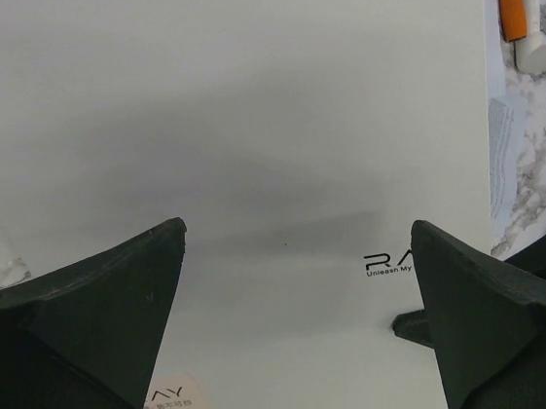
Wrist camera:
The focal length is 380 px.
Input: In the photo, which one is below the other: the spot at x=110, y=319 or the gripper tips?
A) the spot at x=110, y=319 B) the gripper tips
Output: A
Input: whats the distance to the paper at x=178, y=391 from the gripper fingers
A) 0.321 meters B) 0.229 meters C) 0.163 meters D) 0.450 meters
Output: C
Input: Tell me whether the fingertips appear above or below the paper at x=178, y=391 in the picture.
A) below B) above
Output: B
